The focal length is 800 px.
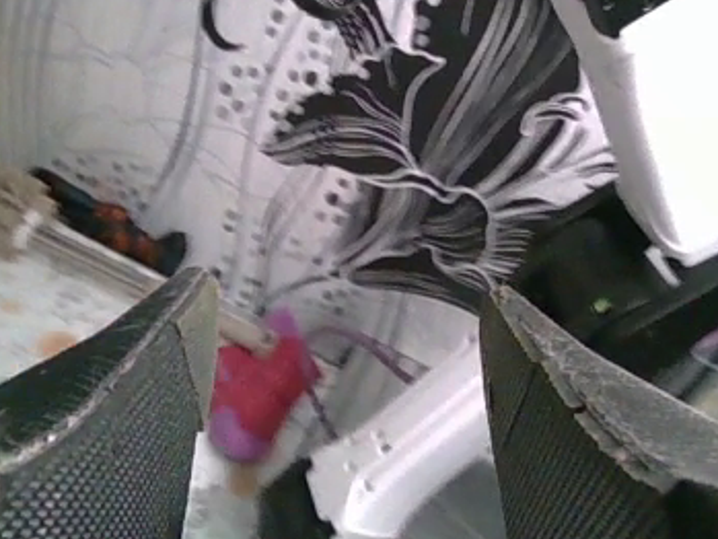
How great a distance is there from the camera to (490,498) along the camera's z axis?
77.3cm

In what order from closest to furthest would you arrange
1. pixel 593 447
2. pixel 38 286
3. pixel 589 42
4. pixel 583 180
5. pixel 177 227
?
pixel 593 447, pixel 589 42, pixel 583 180, pixel 38 286, pixel 177 227

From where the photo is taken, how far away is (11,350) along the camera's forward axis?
725 millimetres

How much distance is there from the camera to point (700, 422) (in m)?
0.088

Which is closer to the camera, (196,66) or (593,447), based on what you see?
(593,447)

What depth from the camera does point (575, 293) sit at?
395 mm

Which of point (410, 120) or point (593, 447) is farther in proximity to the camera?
point (410, 120)

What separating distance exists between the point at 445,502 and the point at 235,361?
0.772 feet

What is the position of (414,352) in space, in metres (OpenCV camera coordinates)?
(0.060, 0.089, 0.882)

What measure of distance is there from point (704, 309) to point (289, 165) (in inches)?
19.58

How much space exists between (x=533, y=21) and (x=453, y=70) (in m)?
0.082

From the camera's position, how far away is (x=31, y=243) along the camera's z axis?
0.807 m

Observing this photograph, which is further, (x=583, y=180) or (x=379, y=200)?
(x=379, y=200)

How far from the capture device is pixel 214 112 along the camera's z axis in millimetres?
799

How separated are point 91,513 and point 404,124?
26.50 inches

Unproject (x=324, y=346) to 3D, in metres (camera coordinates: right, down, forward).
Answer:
(-0.038, 0.083, 0.880)

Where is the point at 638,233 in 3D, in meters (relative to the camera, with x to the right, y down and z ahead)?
(0.138, -0.018, 0.395)

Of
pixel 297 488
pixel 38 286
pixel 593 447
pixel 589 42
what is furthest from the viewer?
pixel 38 286

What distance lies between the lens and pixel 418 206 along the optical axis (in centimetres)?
77.9

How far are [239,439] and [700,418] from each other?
0.657 meters

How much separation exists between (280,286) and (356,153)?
0.660 ft

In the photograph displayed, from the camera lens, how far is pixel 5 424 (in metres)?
0.079

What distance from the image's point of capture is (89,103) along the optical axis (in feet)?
2.781
